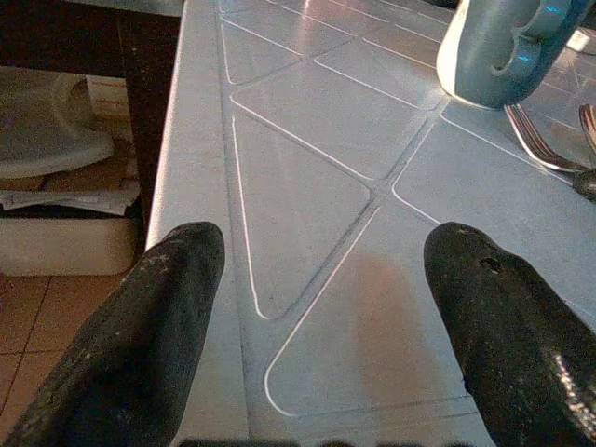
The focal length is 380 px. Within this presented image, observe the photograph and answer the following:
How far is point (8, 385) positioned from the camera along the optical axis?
0.715m

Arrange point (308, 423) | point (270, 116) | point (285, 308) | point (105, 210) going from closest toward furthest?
1. point (308, 423)
2. point (285, 308)
3. point (270, 116)
4. point (105, 210)

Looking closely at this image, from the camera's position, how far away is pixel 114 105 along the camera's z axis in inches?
32.99

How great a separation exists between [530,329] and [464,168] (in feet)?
0.508

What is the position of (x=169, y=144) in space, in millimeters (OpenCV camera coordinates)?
(-56, -33, 162)

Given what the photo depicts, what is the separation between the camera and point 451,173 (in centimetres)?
19.4

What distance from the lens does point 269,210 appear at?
0.471ft

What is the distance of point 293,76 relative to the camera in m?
0.244

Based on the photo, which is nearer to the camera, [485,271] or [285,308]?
[485,271]

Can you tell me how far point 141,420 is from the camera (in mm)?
60

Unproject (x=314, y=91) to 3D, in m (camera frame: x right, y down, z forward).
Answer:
(0.008, -0.081, 0.234)

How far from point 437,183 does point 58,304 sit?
91.0 cm

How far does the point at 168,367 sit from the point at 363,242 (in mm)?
91

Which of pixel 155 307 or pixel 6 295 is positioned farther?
pixel 6 295

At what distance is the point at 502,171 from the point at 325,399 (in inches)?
6.68

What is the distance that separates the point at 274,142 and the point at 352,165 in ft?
0.127

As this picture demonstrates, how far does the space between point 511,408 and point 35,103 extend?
1050mm

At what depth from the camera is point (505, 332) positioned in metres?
0.067

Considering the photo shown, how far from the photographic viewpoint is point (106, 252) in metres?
0.867

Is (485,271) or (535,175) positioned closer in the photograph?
(485,271)

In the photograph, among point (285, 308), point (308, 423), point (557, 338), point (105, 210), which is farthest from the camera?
point (105, 210)

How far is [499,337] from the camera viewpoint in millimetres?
68

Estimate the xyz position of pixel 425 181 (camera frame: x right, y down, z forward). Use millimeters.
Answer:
(60, -20, 183)
